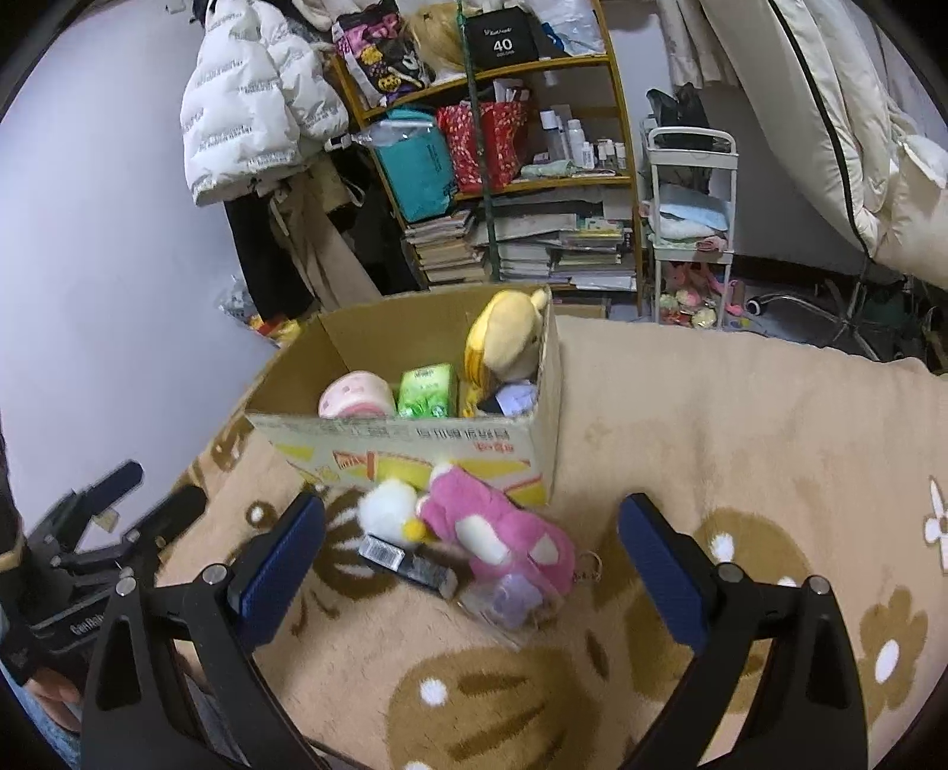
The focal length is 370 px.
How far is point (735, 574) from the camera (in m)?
0.062
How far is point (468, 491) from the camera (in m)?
0.227
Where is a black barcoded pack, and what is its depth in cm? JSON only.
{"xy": [409, 560], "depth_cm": 22.2}
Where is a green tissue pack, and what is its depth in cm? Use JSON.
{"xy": [427, 390], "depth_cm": 34.4}
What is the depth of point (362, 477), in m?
0.294
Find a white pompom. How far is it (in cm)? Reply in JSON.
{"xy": [386, 509], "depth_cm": 25.0}
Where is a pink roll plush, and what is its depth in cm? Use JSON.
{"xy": [355, 395], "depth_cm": 31.9}
